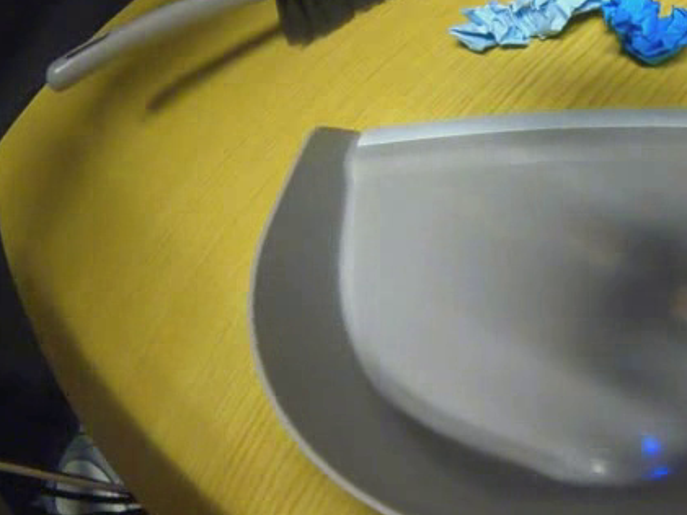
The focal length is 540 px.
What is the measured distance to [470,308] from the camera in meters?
0.17

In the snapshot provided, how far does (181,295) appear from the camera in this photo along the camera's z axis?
0.26 m

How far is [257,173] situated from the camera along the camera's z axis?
268 mm

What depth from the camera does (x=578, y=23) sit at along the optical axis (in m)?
0.22

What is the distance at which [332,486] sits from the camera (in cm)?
18.2

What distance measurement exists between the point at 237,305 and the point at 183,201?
0.299ft

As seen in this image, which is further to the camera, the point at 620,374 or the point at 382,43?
the point at 382,43

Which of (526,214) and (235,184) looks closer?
(526,214)

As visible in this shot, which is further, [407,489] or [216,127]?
[216,127]

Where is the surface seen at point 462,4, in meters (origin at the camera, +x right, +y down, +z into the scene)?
(0.050, -0.161, 0.258)

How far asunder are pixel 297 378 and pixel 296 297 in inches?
1.31

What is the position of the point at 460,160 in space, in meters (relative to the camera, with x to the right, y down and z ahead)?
(0.041, -0.040, 0.186)

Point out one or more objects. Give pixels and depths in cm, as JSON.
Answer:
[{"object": "dustpan", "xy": [596, 295], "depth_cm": 15.0}, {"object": "trash", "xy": [547, 8], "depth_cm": 21.2}]

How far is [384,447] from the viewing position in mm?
146

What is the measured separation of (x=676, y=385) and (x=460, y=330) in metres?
0.07

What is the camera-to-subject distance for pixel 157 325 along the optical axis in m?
0.26

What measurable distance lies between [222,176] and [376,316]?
0.15 m

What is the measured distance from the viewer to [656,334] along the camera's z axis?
0.14 m
